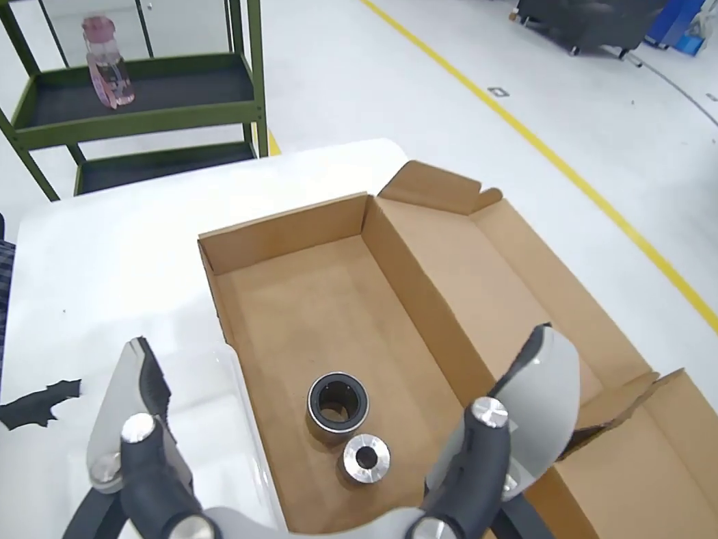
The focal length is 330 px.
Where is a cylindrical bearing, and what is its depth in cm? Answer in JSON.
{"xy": [337, 402], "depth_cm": 30.8}
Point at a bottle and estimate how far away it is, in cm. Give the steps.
Location: (109, 76)
Edges: (89, 66), (121, 57)
Apparent span = √((121 - 89)² + (66 - 57)²) = 33 px
True span ≈ 9.0 cm
Depth = focal length · true span / apparent span = 330 · 9.0 / 33 = 90.0 cm
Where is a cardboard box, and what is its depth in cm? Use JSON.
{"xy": [416, 289], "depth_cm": 35.8}
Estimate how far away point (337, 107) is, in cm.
171.6
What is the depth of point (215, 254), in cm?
37.4
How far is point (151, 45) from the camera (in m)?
1.446
